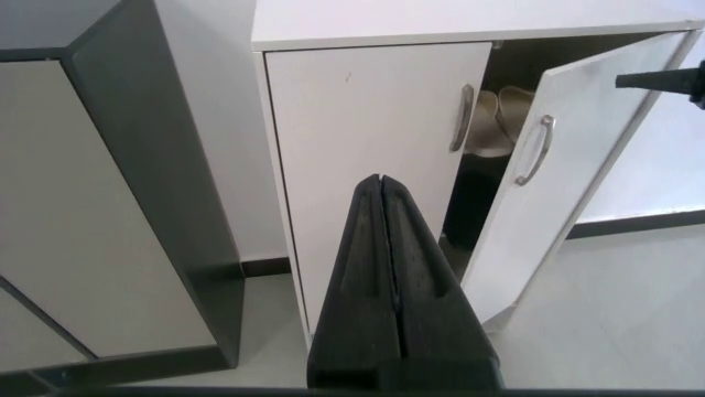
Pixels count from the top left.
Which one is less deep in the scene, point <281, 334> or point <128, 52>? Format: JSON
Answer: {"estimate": "point <128, 52>"}
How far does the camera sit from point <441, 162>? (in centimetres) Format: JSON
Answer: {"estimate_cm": 45.9}
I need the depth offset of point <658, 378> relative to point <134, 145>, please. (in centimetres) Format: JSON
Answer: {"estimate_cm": 38.4}
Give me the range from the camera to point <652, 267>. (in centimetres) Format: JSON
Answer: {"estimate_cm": 98.0}
